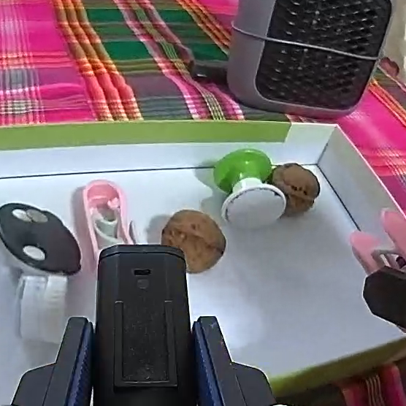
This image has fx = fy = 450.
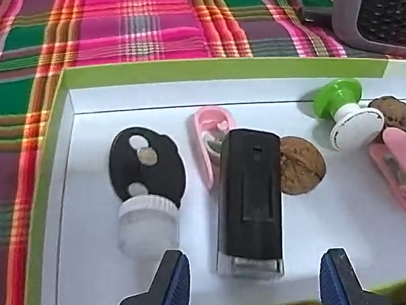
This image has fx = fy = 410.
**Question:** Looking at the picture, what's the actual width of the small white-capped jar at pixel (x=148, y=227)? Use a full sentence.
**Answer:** From the image, the width of the small white-capped jar at pixel (x=148, y=227) is estimated at 2.6 centimeters.

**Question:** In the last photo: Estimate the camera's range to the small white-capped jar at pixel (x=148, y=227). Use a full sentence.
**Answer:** The picture puts the small white-capped jar at pixel (x=148, y=227) at a depth of 16.0 centimeters.

